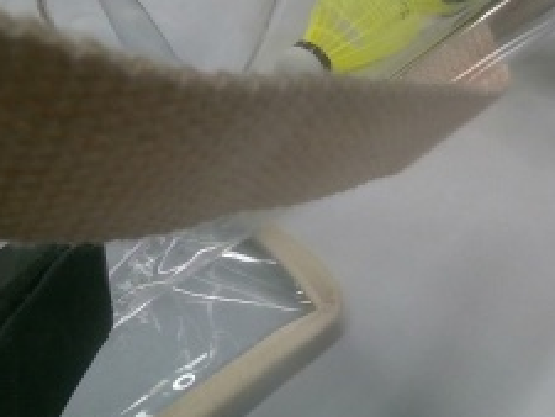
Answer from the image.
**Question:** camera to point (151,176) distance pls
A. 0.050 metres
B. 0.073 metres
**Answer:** A.

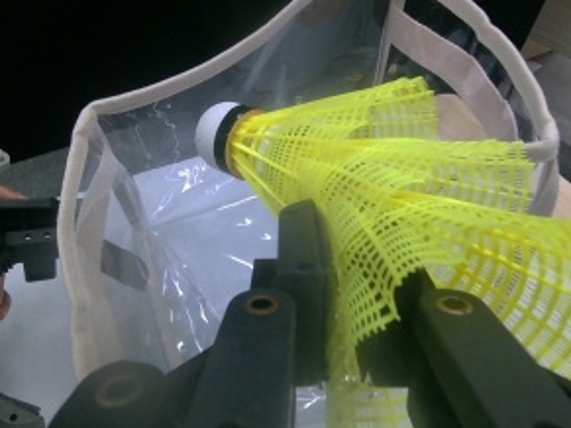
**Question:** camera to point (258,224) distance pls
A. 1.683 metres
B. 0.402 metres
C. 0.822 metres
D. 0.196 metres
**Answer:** B.

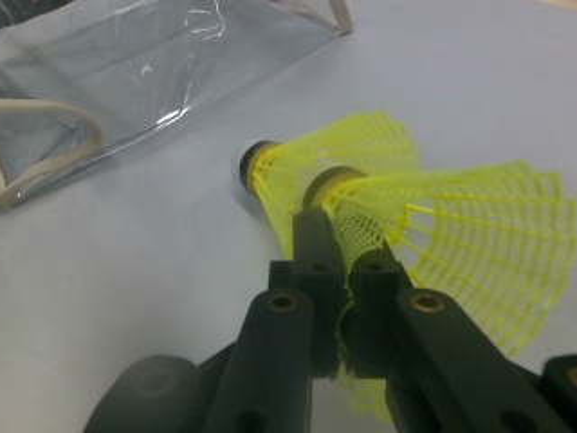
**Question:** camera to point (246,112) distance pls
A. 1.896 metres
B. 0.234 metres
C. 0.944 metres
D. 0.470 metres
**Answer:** B.

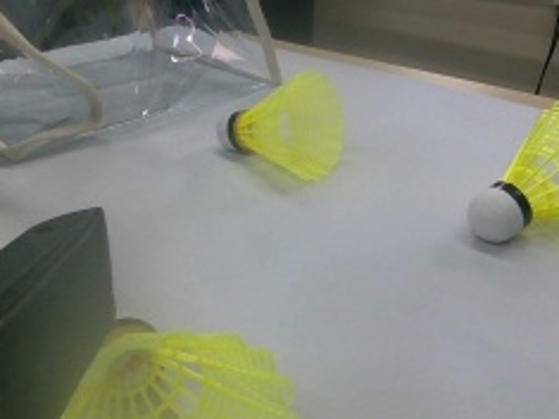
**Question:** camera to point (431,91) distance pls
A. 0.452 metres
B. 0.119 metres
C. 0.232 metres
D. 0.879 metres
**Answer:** A.

